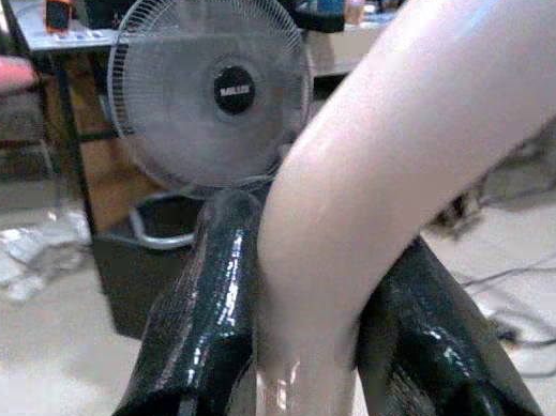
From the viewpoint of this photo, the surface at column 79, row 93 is 0.981 m away.
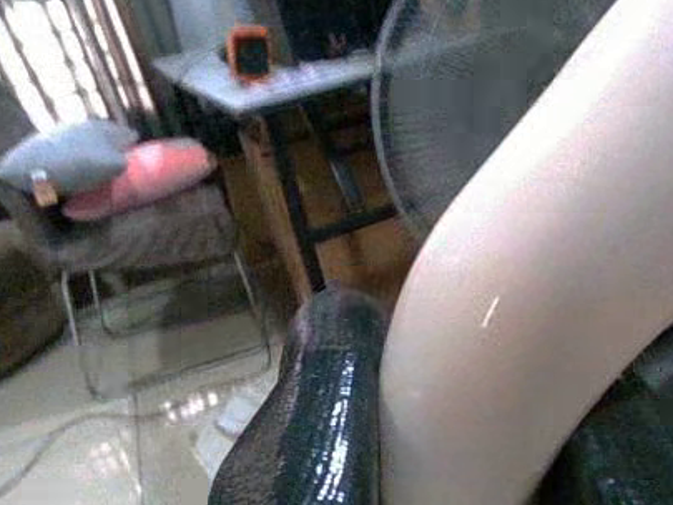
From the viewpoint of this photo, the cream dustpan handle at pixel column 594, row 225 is 0.058 m away.
